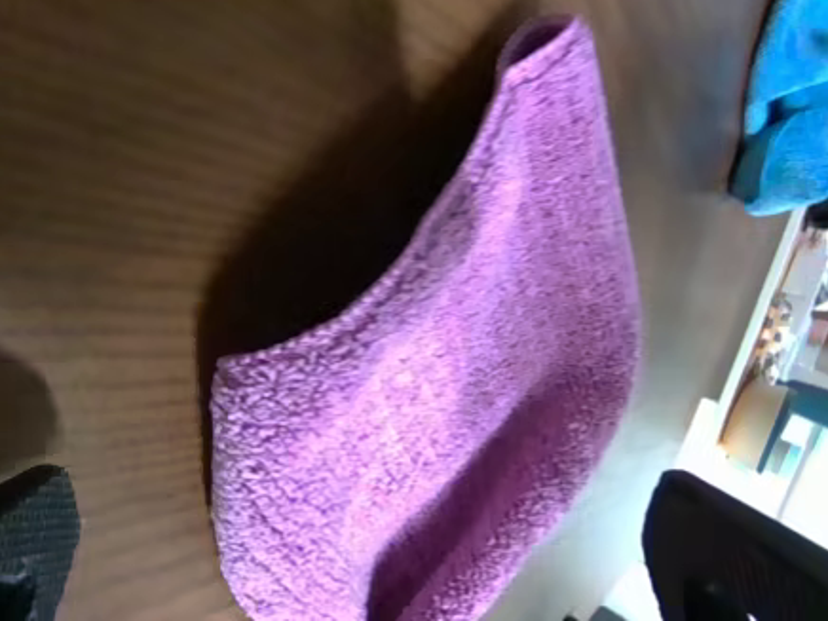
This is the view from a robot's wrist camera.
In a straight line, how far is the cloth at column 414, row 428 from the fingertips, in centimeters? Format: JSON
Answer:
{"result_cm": 7.3}
